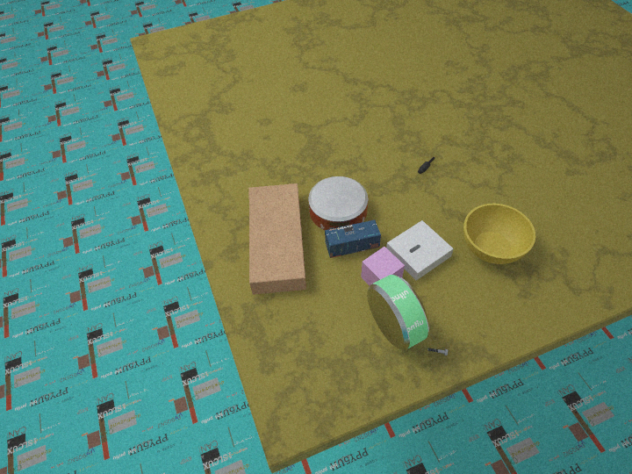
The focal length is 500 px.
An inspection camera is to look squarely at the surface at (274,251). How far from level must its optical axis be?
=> around 90°
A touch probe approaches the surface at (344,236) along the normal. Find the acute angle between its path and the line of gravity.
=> around 0°
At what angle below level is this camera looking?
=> around 53°
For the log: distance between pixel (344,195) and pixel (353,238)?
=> around 2.9 inches
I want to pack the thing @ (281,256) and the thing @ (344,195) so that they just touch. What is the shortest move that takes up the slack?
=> around 0.5 inches
